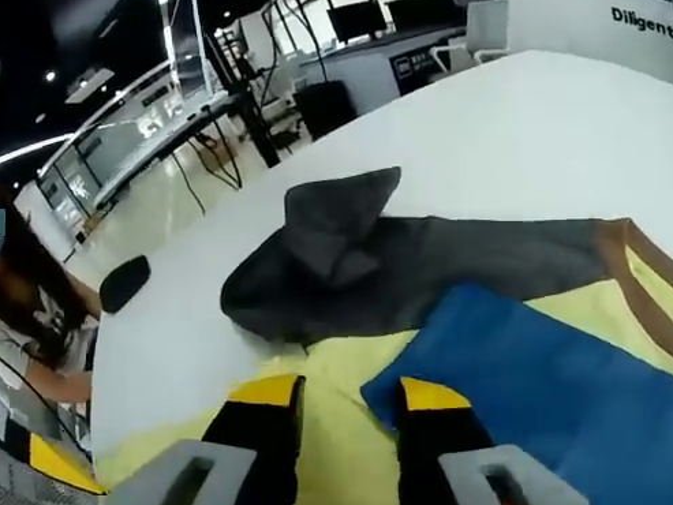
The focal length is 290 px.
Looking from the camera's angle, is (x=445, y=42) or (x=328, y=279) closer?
(x=328, y=279)

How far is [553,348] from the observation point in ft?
0.33

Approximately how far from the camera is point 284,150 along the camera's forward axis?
2.81m

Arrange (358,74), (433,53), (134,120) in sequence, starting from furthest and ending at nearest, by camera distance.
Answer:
(134,120) → (358,74) → (433,53)

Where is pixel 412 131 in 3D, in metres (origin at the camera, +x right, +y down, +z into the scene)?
(0.094, -0.149, 0.324)

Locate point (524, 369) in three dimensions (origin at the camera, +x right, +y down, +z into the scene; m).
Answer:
(0.084, 0.053, 0.102)

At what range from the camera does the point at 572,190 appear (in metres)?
0.17

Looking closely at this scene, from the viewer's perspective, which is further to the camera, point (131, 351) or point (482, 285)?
point (131, 351)

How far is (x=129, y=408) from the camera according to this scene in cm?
16.9

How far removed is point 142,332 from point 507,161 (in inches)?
15.28

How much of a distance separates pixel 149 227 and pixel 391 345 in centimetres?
357.4

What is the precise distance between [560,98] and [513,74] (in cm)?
16.9

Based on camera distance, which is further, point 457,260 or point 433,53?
point 433,53

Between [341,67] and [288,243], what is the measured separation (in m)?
2.28

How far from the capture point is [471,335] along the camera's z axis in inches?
4.96

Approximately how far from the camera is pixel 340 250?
0.18 m

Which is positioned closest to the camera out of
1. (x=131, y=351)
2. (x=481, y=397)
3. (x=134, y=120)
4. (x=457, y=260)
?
(x=481, y=397)

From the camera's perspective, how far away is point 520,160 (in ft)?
0.70

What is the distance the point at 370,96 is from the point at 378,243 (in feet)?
6.87

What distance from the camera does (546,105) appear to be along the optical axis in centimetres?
27.1

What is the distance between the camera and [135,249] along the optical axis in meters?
2.61

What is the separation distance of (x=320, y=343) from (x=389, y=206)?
5.32 inches

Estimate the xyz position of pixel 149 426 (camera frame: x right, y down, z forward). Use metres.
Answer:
(-0.140, 0.130, 0.152)
